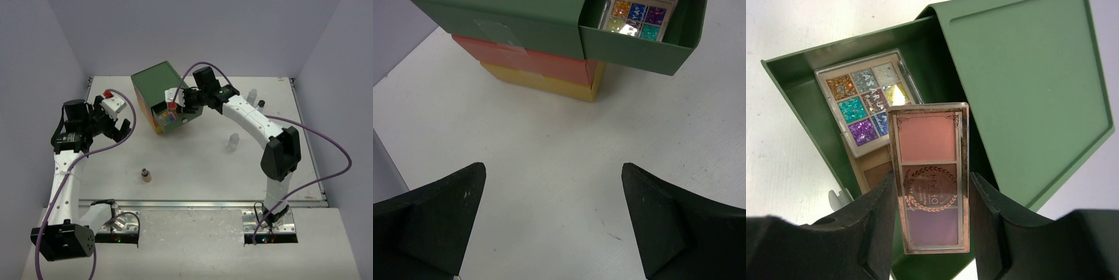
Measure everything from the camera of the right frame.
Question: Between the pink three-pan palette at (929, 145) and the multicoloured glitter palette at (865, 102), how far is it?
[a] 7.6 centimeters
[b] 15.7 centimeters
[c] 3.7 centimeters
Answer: a

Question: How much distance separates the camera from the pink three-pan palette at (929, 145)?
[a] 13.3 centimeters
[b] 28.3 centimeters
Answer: a

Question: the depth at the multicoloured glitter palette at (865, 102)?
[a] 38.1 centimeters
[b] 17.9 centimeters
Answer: b

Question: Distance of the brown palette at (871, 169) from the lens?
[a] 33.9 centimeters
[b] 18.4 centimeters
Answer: b

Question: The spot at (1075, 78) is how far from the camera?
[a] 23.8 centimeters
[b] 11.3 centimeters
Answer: a

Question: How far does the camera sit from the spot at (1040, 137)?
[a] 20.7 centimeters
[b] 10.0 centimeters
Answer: a

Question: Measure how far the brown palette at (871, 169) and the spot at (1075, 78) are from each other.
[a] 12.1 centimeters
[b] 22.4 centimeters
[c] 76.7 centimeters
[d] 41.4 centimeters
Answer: b

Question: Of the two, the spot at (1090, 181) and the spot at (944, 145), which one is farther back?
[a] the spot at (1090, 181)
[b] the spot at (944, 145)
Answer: a

